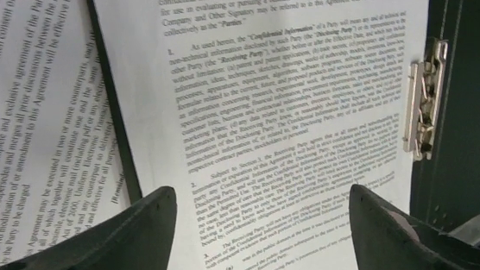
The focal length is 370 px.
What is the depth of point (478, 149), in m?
0.360
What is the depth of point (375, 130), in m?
0.264
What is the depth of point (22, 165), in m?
0.153
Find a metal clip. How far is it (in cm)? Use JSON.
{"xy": [428, 69], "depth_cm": 27.0}
